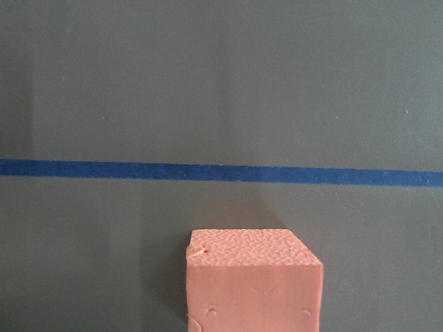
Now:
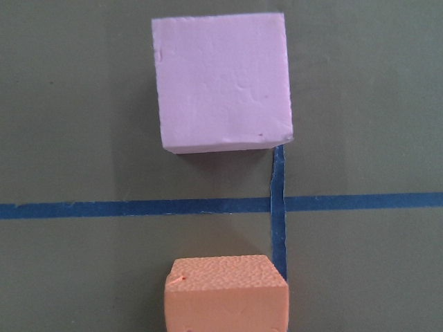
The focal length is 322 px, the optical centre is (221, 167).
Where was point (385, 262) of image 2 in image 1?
[76, 238]
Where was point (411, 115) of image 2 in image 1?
[113, 73]
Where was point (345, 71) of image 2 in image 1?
[34, 17]
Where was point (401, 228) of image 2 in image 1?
[96, 201]
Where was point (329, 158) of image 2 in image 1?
[14, 118]
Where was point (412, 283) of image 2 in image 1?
[107, 263]
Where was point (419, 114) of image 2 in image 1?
[123, 71]
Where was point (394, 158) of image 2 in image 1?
[90, 121]
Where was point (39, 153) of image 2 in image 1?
out of view
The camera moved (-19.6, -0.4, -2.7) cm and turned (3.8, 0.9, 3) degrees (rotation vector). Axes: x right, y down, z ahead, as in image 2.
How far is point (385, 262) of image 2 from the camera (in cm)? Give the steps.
In image 1: (76, 238)
Lens distortion: small
With the camera's turn undone = (76, 238) rotated by (-3.8, -0.9, -3) degrees = (72, 269)
Shift in x = 72 - 385 = -313 px
Pixels from centre = 72 - 221 = -149 px
Depth = (focal length * move right - pixels from centre * move ahead) / shift = (322 * (-19.6) - (-149) * (-2.7)) / (-313) = (-6311.2 - 402.3) / (-313) = -6713.5 / (-313) = 21.4 cm
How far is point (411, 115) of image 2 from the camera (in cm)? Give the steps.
In image 1: (113, 73)
Lens distortion: small
With the camera's turn undone = (113, 73) rotated by (-3.8, -0.9, -3) degrees = (105, 101)
Shift in x = 105 - 411 = -306 px
Pixels from centre = 105 - 221 = -116 px
Depth = (focal length * move right - pixels from centre * move ahead) / shift = (322 * (-19.6) - (-116) * (-2.7)) / (-306) = (-6311.2 - 313.2) / (-306) = -6624.4 / (-306) = 21.6 cm
